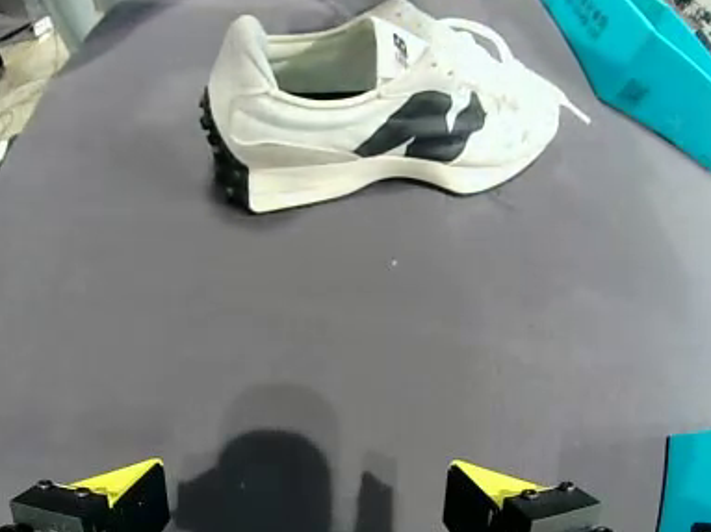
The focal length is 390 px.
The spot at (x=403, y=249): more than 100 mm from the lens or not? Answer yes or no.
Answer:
yes
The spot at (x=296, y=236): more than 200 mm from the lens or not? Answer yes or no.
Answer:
yes
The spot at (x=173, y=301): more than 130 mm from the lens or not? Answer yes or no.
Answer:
yes
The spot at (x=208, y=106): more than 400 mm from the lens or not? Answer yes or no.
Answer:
no
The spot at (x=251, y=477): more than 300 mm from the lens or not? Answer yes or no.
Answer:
no
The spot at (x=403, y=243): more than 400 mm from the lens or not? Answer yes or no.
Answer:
no
